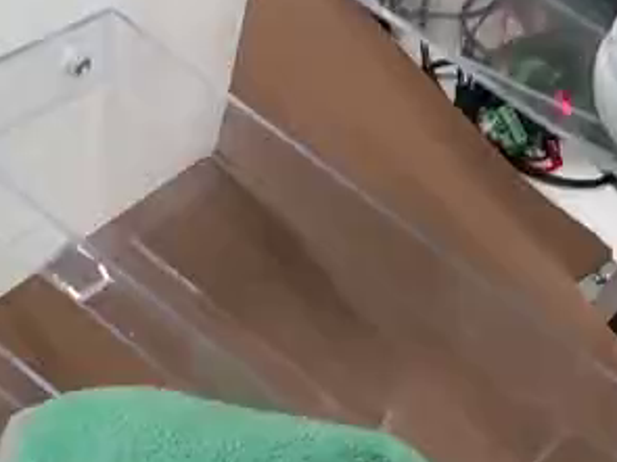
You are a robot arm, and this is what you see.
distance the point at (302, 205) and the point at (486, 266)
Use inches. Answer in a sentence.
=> A straight line from the point at (302, 205) to the point at (486, 266) would be 4.0 inches long.
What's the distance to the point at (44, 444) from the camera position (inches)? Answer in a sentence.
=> From where the picture was taken, the point at (44, 444) is about 6.4 inches away.
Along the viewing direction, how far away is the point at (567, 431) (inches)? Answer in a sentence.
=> The z-distance from the camera to the point at (567, 431) is 14.6 inches.
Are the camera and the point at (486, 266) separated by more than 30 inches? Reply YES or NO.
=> NO
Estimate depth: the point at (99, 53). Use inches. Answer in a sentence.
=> Judging by eye, the point at (99, 53) is 11.9 inches from the camera.
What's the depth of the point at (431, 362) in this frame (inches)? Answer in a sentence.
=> The estimated depth of the point at (431, 362) from the camera is 15.0 inches.
